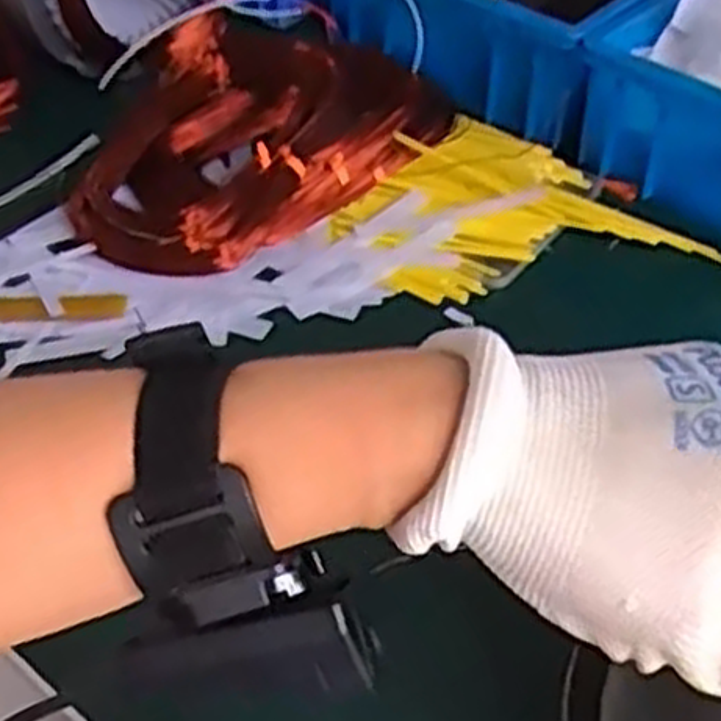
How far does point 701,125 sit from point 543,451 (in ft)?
1.392

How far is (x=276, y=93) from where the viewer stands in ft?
2.355

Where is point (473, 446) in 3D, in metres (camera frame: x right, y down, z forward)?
(0.025, 0.020, 0.262)

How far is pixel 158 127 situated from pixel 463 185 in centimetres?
18.9

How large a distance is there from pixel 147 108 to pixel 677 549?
534 mm

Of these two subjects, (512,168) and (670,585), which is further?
(512,168)

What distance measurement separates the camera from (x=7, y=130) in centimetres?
70.9

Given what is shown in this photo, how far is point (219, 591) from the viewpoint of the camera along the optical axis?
298 millimetres

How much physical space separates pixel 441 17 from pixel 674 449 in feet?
1.653

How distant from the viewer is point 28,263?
0.628 meters

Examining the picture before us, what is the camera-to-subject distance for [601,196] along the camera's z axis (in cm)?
69.2

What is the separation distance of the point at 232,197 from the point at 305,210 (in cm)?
4.5

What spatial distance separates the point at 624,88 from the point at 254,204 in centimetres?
21.8

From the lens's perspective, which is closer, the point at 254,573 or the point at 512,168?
the point at 254,573

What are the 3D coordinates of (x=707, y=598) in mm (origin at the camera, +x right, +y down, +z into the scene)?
(76, 52, 254)

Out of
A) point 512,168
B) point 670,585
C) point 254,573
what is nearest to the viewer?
point 670,585

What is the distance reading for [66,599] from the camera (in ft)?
0.947

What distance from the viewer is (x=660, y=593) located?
0.254 meters

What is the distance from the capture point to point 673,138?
65.0 centimetres

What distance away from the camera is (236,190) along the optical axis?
2.064 ft

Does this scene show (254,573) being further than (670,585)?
Yes

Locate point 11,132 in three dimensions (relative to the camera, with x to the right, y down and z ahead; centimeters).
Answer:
(-21.8, -14.2, 70.8)

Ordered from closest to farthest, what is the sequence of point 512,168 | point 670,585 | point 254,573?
point 670,585 < point 254,573 < point 512,168
